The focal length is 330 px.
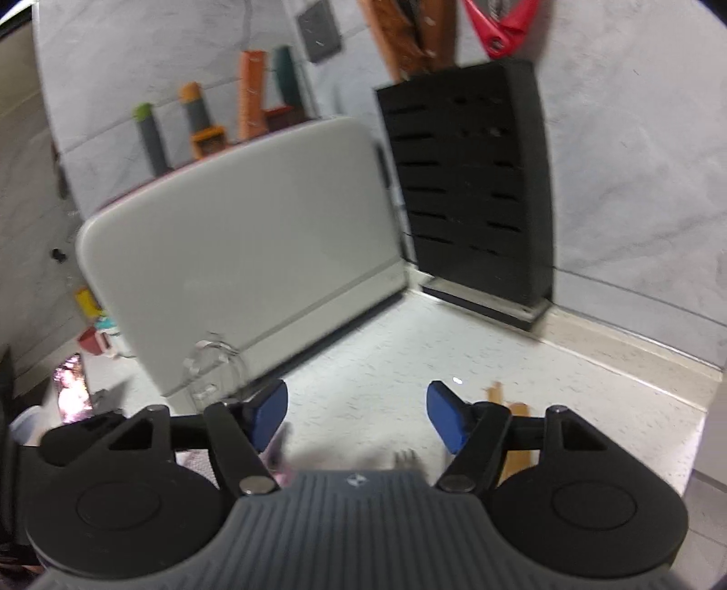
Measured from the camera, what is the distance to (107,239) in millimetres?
256

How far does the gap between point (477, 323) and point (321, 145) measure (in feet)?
0.940

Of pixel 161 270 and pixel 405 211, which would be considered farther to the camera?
pixel 405 211

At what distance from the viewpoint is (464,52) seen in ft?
0.817

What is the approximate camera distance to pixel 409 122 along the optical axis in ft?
0.974

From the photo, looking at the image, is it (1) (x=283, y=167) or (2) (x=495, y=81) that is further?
(1) (x=283, y=167)

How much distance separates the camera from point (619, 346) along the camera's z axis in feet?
0.857

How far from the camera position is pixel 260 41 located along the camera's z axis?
38.9cm

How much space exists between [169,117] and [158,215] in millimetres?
201

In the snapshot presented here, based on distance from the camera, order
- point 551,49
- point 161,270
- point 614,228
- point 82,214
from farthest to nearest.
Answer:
point 82,214, point 161,270, point 614,228, point 551,49

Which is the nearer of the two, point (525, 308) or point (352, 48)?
point (525, 308)

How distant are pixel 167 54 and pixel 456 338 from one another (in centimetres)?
55.6

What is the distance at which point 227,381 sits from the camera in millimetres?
382

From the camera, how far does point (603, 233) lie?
24.1cm

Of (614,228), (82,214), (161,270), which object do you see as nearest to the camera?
(614,228)

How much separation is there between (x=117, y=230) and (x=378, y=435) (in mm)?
322

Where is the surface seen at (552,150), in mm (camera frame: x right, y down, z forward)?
(172, -137, 242)

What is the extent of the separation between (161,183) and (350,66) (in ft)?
0.942

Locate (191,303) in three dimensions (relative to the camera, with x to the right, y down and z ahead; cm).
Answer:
(-17.5, -0.1, 32.9)

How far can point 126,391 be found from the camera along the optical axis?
0.483 metres

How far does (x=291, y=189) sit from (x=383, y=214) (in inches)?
5.52

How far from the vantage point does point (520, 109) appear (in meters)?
0.207

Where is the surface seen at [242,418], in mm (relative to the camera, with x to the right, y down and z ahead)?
(-34, 33, 92)
